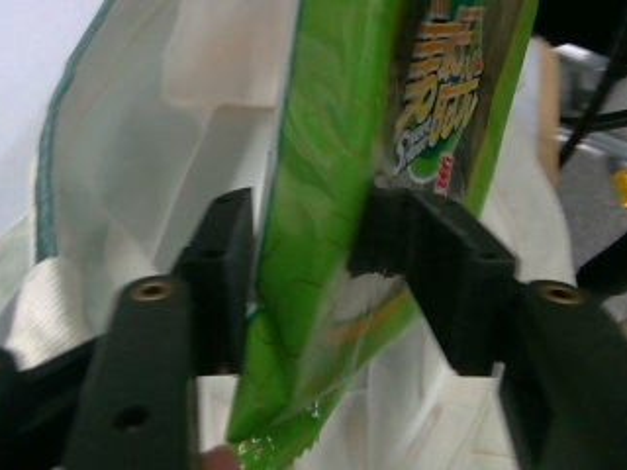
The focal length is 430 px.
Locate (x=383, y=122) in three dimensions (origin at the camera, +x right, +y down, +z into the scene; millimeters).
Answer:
(14, -24, 89)

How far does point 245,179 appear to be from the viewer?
0.266 meters

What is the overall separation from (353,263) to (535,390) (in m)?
0.043

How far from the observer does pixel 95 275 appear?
0.415ft

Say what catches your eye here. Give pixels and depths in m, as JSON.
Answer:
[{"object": "packet", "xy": [330, 147], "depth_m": 0.086}, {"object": "bag", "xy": [144, 147], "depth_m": 0.201}]

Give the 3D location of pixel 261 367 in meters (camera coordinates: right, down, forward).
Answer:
(-0.012, 0.029, 0.094)

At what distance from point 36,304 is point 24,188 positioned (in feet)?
0.622

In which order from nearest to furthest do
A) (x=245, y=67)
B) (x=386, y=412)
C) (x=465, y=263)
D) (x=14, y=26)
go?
(x=465, y=263) → (x=386, y=412) → (x=245, y=67) → (x=14, y=26)

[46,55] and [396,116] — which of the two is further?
[46,55]

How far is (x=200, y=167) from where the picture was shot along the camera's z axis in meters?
0.249

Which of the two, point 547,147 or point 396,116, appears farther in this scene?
point 547,147

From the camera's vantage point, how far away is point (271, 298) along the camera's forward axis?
0.309 ft

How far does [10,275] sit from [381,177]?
0.200 meters

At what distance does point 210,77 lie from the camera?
0.783 ft

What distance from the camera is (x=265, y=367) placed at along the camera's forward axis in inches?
3.72

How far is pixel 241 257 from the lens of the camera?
3.58 inches

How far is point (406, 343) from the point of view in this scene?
214 mm

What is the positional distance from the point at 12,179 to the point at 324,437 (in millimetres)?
216
